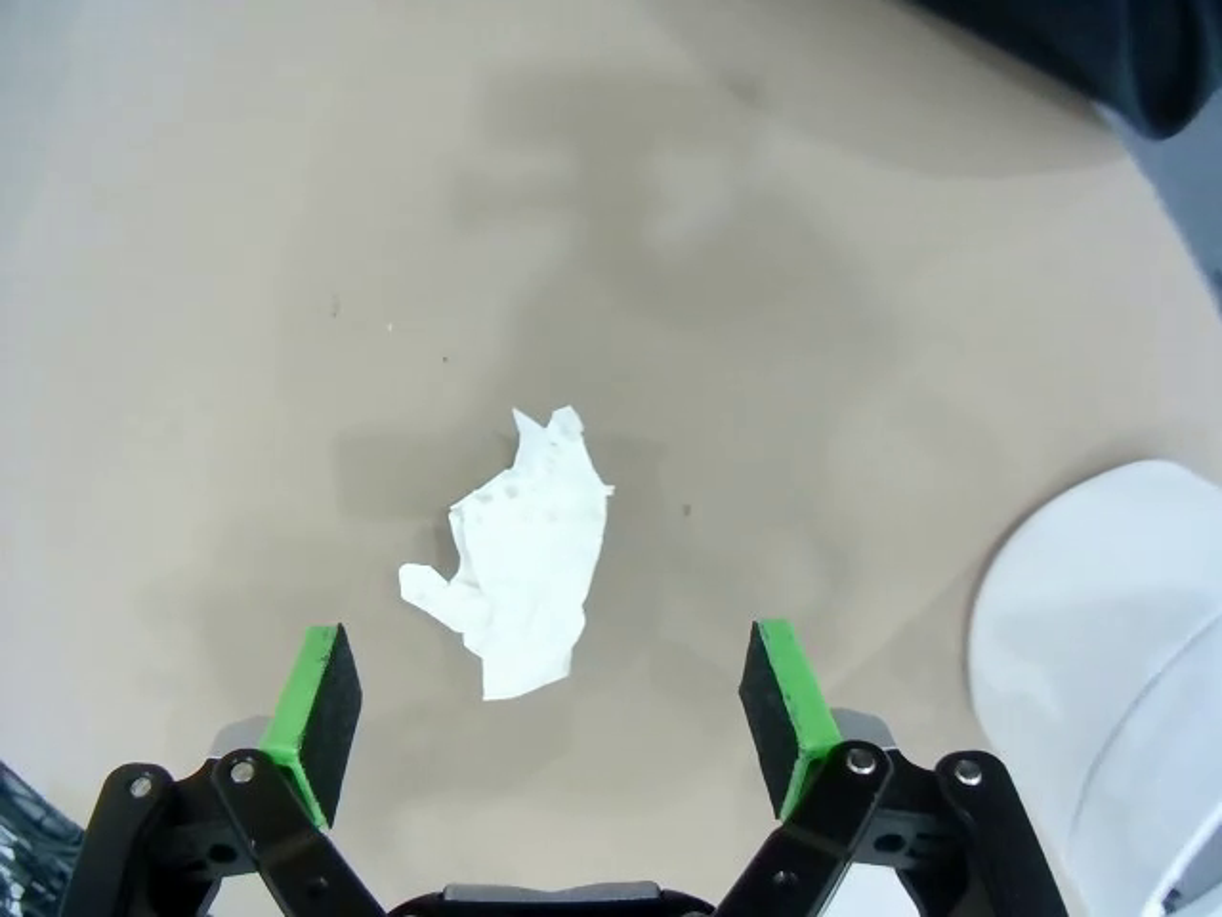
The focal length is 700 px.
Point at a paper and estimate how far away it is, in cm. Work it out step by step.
Pixel: (527, 530)
Edge pixels: (458, 502), (586, 595)
Size in pixels = √((586 − 458)² + (595 − 502)²) = 158 px
Actual size ≈ 5.3 cm
Distance = focal length × actual size ÷ size in pixels = 700 × 5.3 ÷ 158 = 23.5 cm
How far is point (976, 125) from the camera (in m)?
0.175
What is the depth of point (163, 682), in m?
0.247
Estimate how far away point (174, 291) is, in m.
0.189
